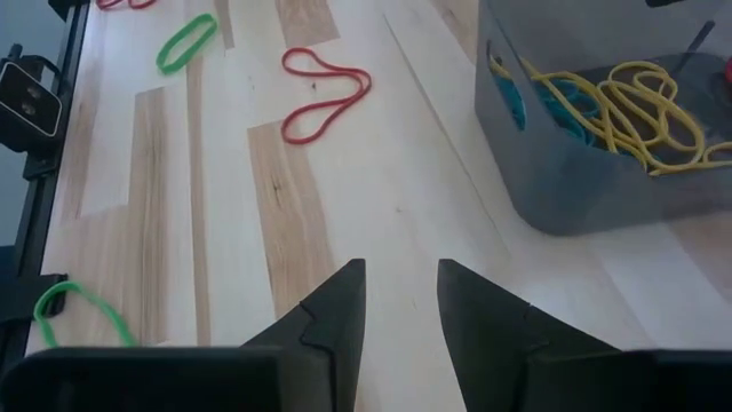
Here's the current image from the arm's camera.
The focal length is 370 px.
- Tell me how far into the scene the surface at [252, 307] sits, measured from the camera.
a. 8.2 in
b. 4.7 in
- a.
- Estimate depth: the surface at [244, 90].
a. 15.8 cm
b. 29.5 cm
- b.
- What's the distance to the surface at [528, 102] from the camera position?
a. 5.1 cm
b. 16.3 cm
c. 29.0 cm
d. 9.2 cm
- b.
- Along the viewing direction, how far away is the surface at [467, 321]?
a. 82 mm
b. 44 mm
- a.
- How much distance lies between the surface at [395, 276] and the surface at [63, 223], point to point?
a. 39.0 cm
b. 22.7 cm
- b.
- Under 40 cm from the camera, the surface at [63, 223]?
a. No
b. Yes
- b.
